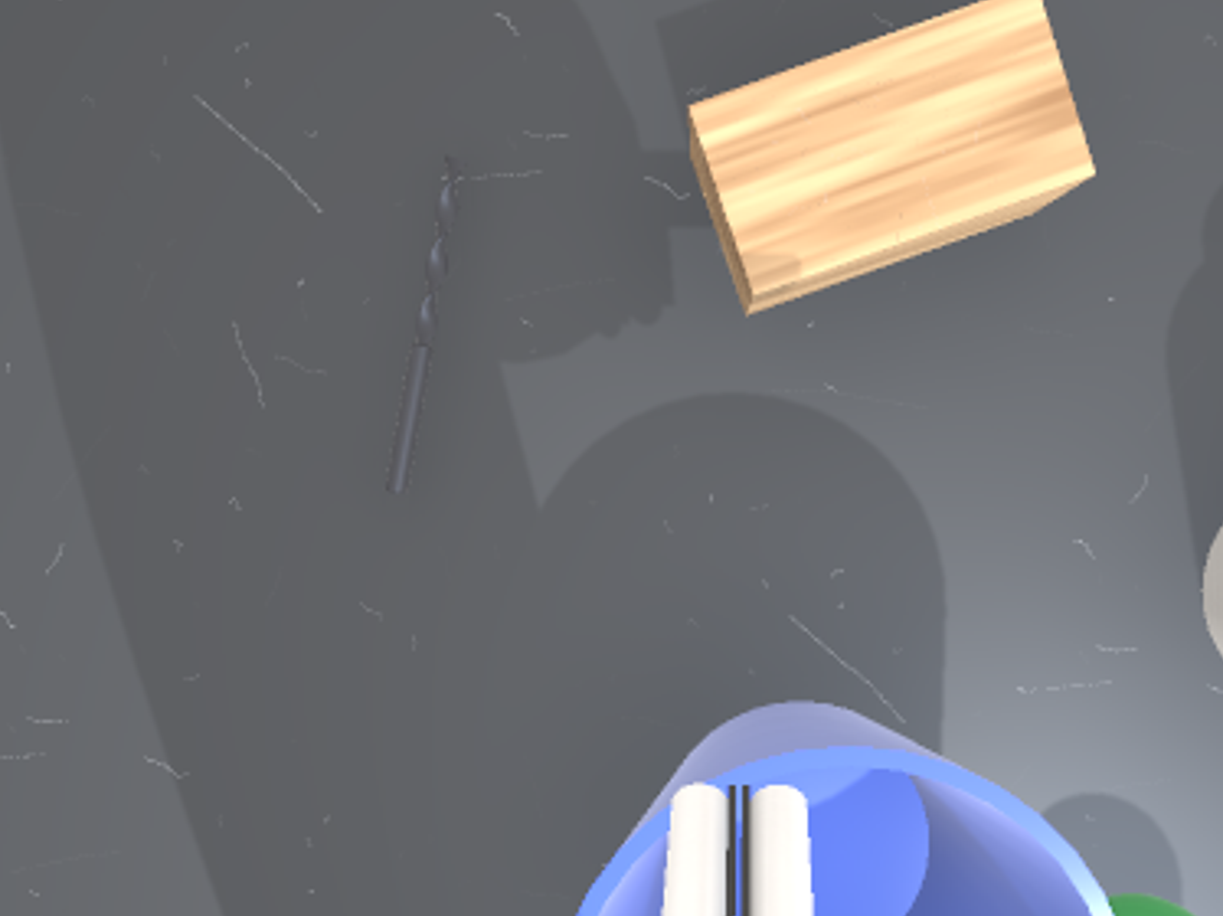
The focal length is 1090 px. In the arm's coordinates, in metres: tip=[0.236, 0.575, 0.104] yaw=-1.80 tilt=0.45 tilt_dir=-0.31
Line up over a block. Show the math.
Block: at (887, 148)
Spot straight below the gripper: (722, 641)
Offset right in the picture ≈ 0.028 m
Offset up in the picture ≈ 0.096 m
Picture right, in the arm's axes = (cos(yaw), sin(yaw)) = (cos(-1.80), sin(-1.80)) = (-0.227, -0.974)
Picture up, in the arm's axes = (-sin(yaw), cos(yaw)) = (0.974, -0.227)
Move = offset right × picture right + offset up × picture up = 0.028 × (-0.227, -0.974) + 0.096 × (0.974, -0.227) = (0.087, -0.049) m
Goal = tip + move = (0.236, 0.575) + (0.087, -0.049) = (0.323, 0.526) m
Length of the move = √(0.087² + (-0.049)²) = 0.100 m
Already lined up (within 0.02 m)? 0.100 ≥ 0.02, so no
